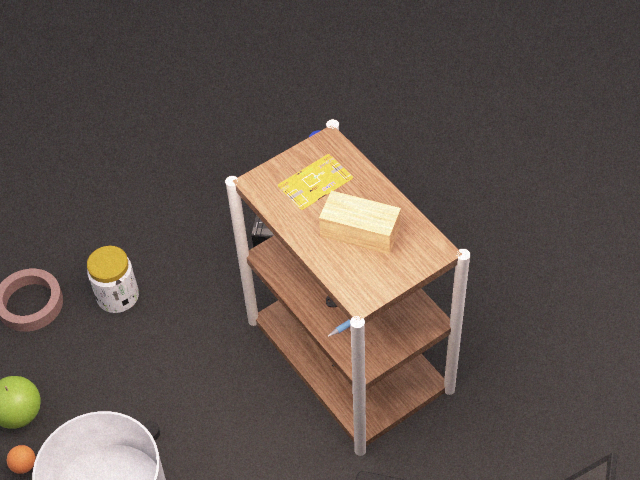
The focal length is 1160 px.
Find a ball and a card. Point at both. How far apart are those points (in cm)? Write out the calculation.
Ball: pixel (21, 459), depth ≈ 162.5 cm
Card: pixel (315, 181), depth ≈ 151.2 cm
Gap across the image ≈ 56.6 cm
Depth gap = 162.5 − 151.2 = 11.3 cm
Distance = √(gap across the image² + depth gap²) = √(56.6² + 11.3²) = 57.7 cm
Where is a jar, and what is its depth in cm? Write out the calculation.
Position in the image: (112, 279)
Opposite edges: (102, 247), (123, 310)
Span in pixels = √((123 − 102)² + (310 − 247)²) = 66 px
True span ≈ 10.7 cm
Distance from the camera = focal length × true span / span in pixels = 1160 × 10.7 / 66 = 188.1 cm
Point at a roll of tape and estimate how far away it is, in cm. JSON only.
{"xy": [37, 317], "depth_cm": 178.3}
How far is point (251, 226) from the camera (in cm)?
190.3
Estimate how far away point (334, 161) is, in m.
1.531
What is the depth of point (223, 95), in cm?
208.3
